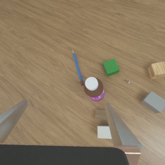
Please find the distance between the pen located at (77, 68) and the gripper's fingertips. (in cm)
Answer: 27.0 centimetres, roughly.
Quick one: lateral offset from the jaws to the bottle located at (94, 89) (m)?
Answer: That's 0.046 metres to the right.
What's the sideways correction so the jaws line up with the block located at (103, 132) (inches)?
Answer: Approximately 2.9 inches to the right.
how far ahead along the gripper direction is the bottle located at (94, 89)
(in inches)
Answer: 4.6 inches more.
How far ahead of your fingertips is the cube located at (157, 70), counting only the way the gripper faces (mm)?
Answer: 190 millimetres ahead.
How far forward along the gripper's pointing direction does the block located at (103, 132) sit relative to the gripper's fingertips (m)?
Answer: Approximately 0.102 metres.
